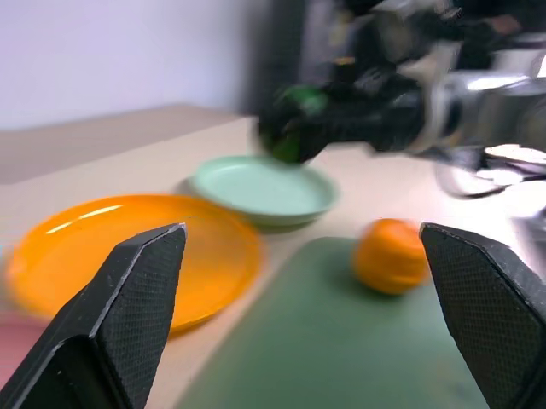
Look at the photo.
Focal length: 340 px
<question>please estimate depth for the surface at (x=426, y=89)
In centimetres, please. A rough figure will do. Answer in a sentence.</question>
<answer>The surface at (x=426, y=89) sits 24 cm from the camera.</answer>
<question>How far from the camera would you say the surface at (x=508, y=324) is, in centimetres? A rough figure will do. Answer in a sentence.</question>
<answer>The surface at (x=508, y=324) sits 6 cm from the camera.</answer>
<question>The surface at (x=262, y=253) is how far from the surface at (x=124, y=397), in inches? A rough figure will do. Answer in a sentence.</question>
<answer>The estimated distance from the surface at (x=262, y=253) to the surface at (x=124, y=397) is 11 in.</answer>
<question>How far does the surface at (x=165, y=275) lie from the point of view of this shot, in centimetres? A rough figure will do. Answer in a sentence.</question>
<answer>The camera sees the surface at (x=165, y=275) at a depth of 8 cm.</answer>
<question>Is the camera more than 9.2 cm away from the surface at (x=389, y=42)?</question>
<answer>yes</answer>
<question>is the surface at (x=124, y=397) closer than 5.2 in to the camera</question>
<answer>yes</answer>
